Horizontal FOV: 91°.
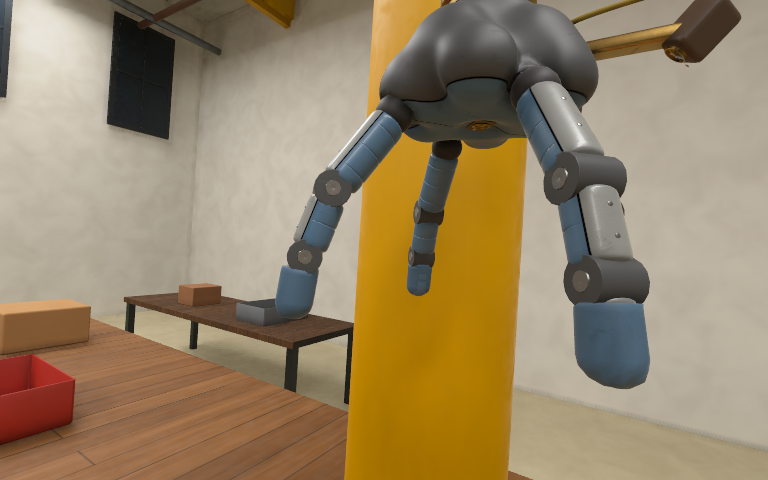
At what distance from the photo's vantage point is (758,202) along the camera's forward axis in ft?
9.54

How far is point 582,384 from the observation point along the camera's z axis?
11.447 feet

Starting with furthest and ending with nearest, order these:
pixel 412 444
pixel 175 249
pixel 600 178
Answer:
pixel 175 249 → pixel 412 444 → pixel 600 178

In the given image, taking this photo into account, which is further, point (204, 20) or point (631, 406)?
point (204, 20)

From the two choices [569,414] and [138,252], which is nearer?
[569,414]

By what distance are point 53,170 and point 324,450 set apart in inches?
245.36

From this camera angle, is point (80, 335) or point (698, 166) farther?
point (698, 166)

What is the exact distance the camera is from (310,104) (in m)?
5.45

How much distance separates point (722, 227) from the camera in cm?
301.2

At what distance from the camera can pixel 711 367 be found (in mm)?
3015

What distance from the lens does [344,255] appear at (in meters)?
5.02

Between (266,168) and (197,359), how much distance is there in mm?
4596

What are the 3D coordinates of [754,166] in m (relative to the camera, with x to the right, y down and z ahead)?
(2.862, -0.568, 2.926)

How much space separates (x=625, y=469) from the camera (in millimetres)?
2476

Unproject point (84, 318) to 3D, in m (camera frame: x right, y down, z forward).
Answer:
(-1.472, 0.386, 1.862)

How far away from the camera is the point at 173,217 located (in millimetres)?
6623

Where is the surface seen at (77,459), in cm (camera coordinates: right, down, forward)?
(-75.9, 54.4, 93.8)

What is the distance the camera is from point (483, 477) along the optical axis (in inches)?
20.08

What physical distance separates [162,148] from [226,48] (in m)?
2.05

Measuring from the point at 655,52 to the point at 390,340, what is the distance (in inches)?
159.18

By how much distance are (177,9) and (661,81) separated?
602.8 cm

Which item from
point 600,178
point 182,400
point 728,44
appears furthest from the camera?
point 728,44

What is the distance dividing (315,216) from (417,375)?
35.5 centimetres
